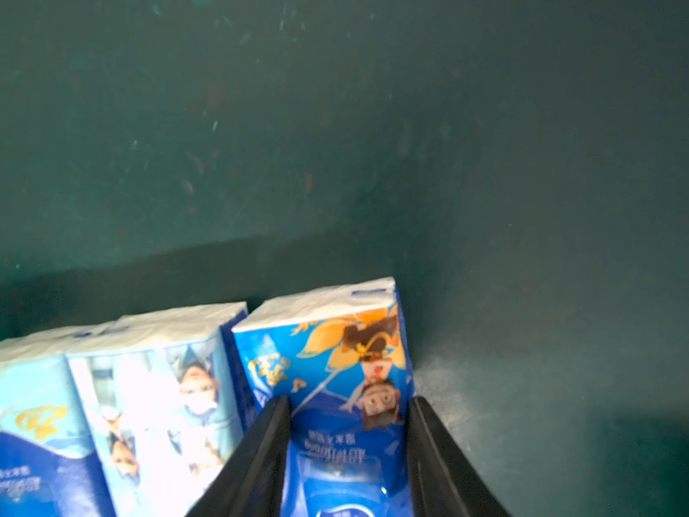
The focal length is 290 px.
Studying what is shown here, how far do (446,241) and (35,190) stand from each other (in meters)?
0.16

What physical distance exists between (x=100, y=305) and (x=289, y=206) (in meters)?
0.09

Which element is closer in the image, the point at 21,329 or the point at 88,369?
the point at 88,369

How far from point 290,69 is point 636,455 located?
18.5 centimetres

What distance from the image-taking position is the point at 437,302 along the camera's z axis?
0.11m

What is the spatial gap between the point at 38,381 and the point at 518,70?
185 mm

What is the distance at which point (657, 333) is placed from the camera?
0.11 m

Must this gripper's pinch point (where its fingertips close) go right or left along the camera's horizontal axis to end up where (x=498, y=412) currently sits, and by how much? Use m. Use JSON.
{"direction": "right", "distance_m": 0.063}

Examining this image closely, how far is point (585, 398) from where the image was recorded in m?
0.11

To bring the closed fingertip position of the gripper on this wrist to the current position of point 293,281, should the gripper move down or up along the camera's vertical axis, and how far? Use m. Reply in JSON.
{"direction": "up", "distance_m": 0.042}

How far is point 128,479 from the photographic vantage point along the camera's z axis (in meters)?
0.10

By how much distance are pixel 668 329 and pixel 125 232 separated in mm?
204

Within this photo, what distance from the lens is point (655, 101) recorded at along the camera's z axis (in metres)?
0.10

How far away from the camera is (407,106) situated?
10.0 centimetres

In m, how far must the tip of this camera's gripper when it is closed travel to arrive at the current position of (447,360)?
0.05

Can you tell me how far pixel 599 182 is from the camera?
101 millimetres

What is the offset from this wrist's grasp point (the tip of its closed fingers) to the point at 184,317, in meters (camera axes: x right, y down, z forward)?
(-0.054, -0.030, 0.006)

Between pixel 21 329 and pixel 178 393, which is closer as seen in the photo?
pixel 178 393

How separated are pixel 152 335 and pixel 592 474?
6.64 inches

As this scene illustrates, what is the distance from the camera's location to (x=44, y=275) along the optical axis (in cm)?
11.3

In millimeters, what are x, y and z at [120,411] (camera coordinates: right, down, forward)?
(-73, 46, 91)

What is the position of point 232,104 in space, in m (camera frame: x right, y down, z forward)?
(-0.040, -0.051, 0.102)

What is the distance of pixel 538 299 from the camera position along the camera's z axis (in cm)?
10.8

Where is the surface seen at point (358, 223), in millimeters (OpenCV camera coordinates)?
(5, -12, 106)
